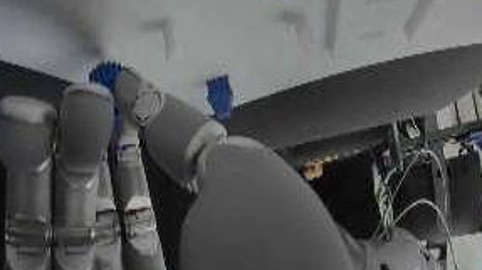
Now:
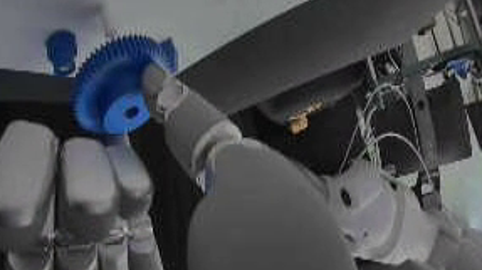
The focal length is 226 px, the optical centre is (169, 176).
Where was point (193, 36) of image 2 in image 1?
[258, 77]
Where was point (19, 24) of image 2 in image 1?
[61, 18]
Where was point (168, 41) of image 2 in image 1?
[225, 78]
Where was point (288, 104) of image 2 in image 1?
[308, 153]
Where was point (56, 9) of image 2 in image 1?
[113, 11]
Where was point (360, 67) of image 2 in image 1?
[384, 129]
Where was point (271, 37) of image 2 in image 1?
[323, 93]
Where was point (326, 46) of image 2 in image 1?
[369, 108]
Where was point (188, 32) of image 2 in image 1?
[254, 73]
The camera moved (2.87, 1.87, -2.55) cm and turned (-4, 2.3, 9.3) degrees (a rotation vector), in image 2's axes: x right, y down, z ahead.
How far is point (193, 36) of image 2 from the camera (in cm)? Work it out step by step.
Same point in image 1: (258, 77)
Lens distortion: too large to triangulate
Estimated depth ≈ 19.9 cm
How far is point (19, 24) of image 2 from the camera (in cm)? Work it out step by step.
Same point in image 1: (61, 18)
Lens distortion: too large to triangulate
Estimated depth ≈ 10.9 cm
